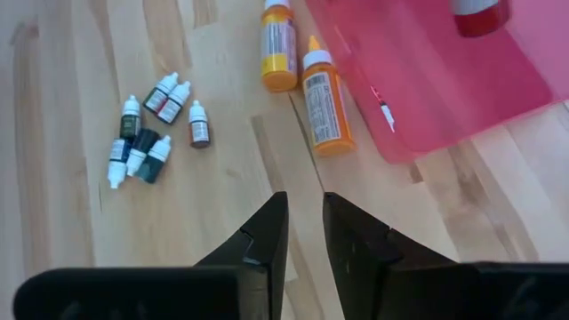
Q1. I'm trying to figure out if the spot at pixel (208, 47) or the spot at pixel (272, 169) is closer to the camera. Which?
A: the spot at pixel (208, 47)
B: the spot at pixel (272, 169)
A1. B

Q2. what depth is the spot at pixel (321, 67) at
A: 15.8 inches
B: 10.2 inches
A2. B

Q3. How far into the scene is the spot at pixel (289, 156), counting from the camera?
A: 4.9 inches
B: 23.6 inches
C: 10.8 inches
A3. C

